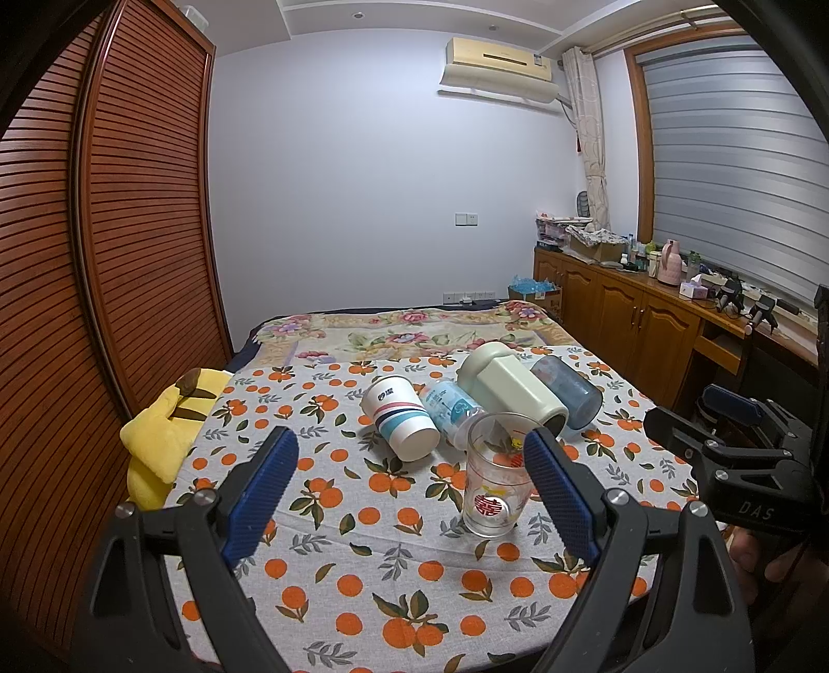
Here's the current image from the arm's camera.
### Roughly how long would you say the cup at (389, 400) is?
10.2 cm

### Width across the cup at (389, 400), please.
5.6 cm

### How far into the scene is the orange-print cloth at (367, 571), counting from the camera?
21.4 cm

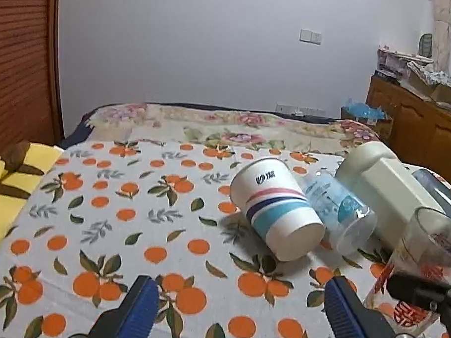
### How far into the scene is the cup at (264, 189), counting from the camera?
27.8 cm

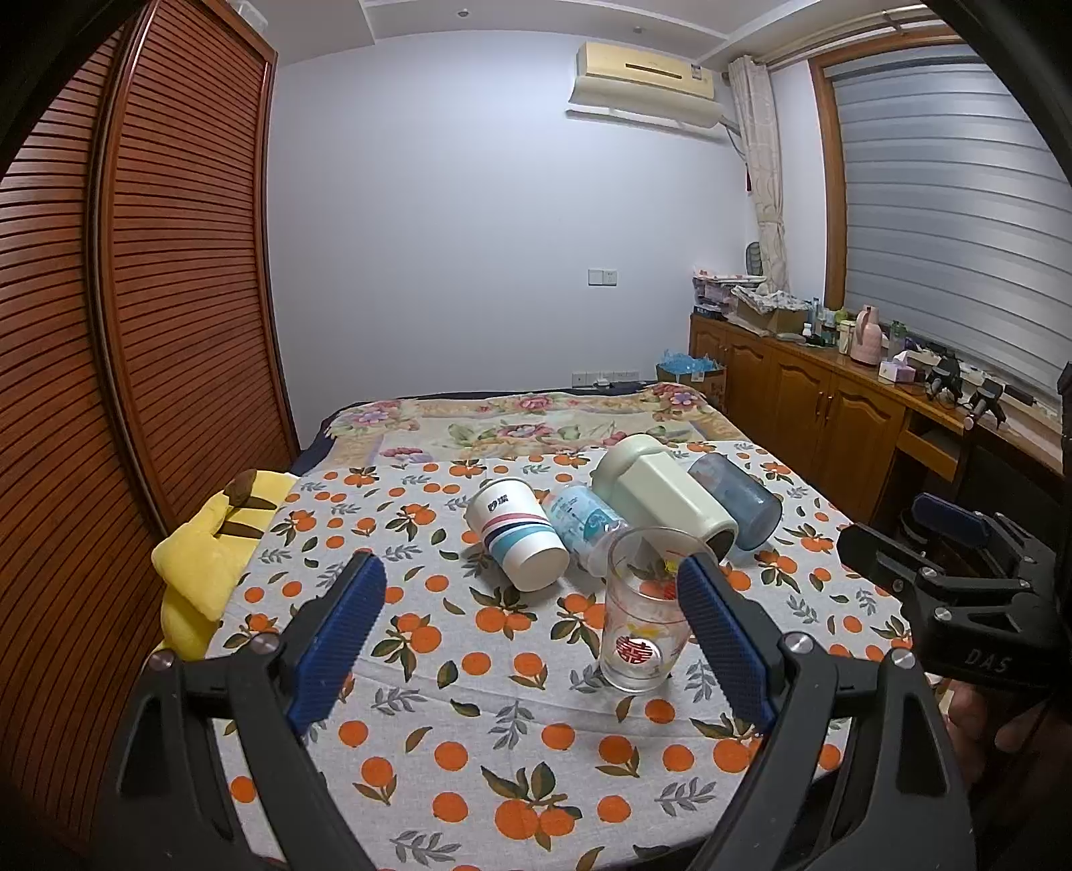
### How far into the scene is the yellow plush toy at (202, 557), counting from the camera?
41.6 cm

